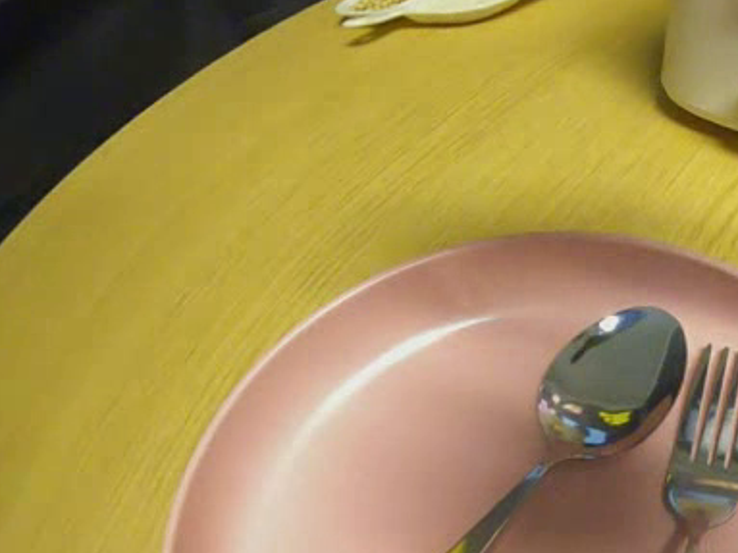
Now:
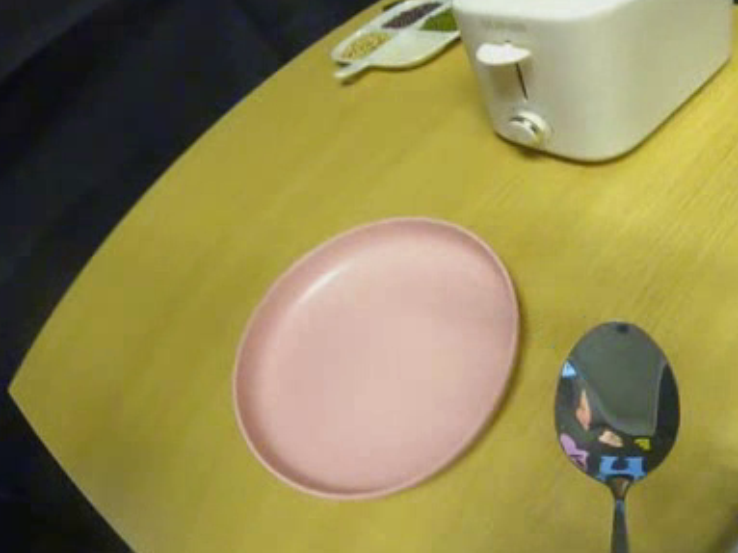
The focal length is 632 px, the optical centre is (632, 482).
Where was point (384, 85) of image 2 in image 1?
[423, 43]
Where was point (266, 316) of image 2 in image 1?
[234, 449]
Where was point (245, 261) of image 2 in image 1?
[182, 310]
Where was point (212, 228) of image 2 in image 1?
[128, 250]
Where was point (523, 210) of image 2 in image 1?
out of view
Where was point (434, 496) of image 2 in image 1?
out of view
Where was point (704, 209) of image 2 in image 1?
out of view
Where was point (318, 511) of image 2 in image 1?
out of view
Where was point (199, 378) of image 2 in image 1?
out of view
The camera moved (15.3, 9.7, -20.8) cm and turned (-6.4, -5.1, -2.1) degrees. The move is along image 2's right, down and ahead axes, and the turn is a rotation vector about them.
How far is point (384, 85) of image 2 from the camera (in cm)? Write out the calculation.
Match in image 1: (423, 43)
Lens distortion: too large to triangulate
Estimated depth ≈ 46.3 cm
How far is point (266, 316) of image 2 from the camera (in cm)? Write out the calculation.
Match in image 1: (234, 449)
Lens distortion: too large to triangulate
Estimated depth ≈ 36.1 cm
